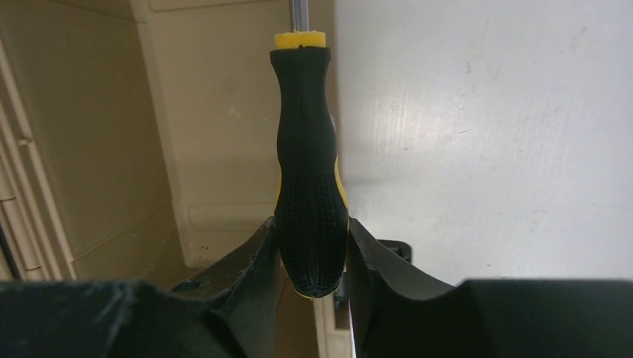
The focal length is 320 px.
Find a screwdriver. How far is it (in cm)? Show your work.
Position in the image: (310, 208)
Edges: (277, 149), (336, 147)
Apparent size = √((336 − 277)² + (149 − 147)²) = 59 px
Actual size ≈ 2.1 cm
Depth = focal length × actual size ÷ apparent size = 320 × 2.1 ÷ 59 = 11.4 cm
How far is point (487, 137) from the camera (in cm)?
35.6
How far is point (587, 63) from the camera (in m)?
0.324
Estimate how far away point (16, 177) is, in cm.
23.2
